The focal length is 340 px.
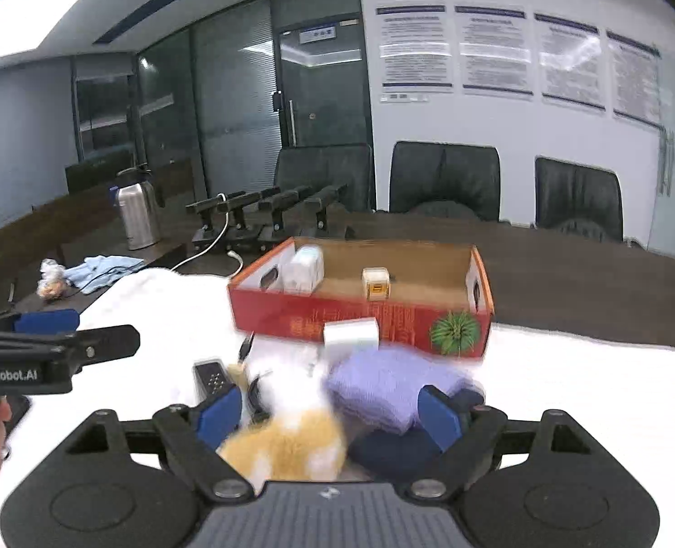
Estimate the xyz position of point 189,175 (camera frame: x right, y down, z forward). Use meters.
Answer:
(-1.076, -0.748, 2.246)

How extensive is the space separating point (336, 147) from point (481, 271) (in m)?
1.269

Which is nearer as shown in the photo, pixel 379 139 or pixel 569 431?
pixel 569 431

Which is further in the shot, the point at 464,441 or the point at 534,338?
the point at 534,338

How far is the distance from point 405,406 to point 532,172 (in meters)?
2.787

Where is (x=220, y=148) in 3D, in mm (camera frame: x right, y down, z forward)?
(-1275, -1413, 3404)

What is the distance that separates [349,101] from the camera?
2.742 m

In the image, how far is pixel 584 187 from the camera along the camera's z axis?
122.1 cm

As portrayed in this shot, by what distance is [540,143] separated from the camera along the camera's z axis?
2.226 meters

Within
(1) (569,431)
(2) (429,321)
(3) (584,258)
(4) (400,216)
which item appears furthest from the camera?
(4) (400,216)

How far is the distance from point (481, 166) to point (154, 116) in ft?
13.016

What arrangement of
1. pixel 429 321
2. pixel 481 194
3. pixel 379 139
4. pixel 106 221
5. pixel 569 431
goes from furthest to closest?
pixel 379 139, pixel 106 221, pixel 481 194, pixel 429 321, pixel 569 431

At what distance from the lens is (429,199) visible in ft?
4.538

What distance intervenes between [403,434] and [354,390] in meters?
0.053

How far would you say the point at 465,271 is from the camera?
0.537m

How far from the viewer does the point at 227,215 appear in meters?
0.769

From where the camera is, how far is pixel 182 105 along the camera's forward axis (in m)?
3.297

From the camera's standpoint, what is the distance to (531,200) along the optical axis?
243.3cm

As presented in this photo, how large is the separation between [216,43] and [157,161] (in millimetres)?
1701

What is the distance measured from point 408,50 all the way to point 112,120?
136.23 inches

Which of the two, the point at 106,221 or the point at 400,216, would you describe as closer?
the point at 400,216

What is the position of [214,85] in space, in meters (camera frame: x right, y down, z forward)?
(-1.316, -2.102, 3.098)

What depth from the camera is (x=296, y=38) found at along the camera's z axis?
103.07 inches
